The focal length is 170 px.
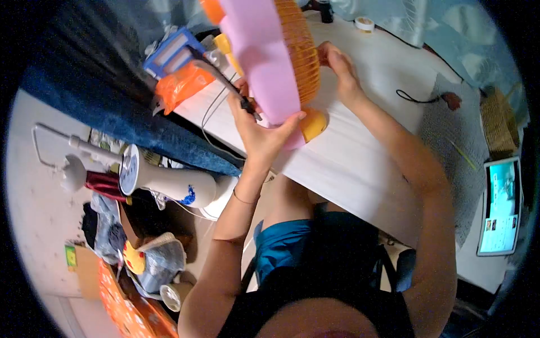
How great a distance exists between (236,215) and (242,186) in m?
0.07

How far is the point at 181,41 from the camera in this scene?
1.504 feet

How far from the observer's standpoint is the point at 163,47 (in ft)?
1.48

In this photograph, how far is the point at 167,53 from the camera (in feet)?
1.58

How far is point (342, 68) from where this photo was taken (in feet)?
0.60

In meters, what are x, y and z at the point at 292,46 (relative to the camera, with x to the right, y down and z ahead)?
(0.025, -0.145, 0.170)

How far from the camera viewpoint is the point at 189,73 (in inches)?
19.59

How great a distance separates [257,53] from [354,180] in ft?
0.88

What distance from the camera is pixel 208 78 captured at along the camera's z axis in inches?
20.02

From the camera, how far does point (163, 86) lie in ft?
1.66

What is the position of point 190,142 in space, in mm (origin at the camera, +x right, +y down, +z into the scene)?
(-400, -120, 774)

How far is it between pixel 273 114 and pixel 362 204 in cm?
22.5

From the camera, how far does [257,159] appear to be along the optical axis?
10.33 inches

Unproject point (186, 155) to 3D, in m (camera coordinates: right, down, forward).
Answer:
(-0.437, -0.059, 0.813)

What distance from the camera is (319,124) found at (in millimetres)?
345
